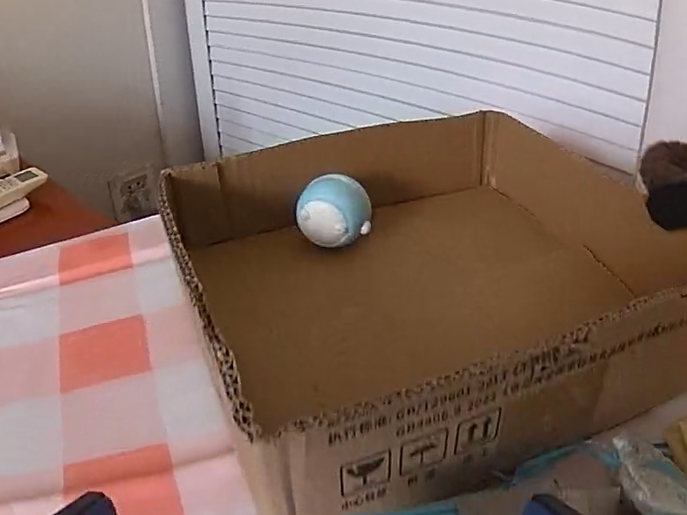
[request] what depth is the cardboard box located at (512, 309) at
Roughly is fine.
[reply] 0.36 m
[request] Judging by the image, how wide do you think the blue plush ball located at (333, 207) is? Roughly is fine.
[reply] 0.05 m
